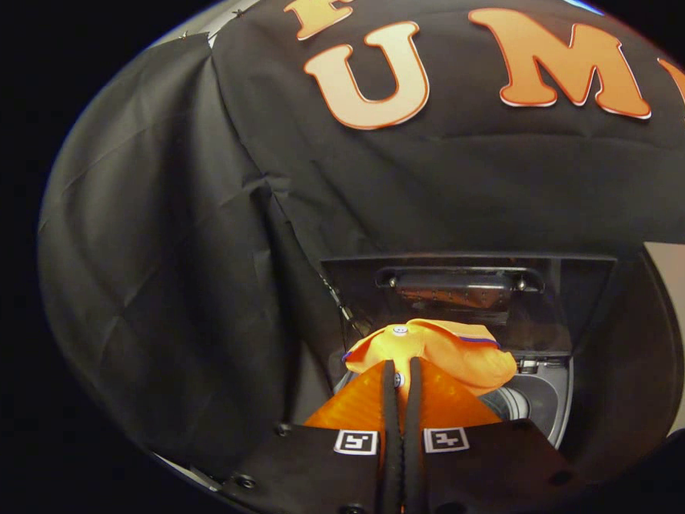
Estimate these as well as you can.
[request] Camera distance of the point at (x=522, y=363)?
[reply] approximately 0.277 meters
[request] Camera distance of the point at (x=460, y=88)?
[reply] approximately 0.369 meters
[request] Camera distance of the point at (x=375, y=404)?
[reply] approximately 0.090 meters
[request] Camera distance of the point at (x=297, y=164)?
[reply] approximately 0.734 meters
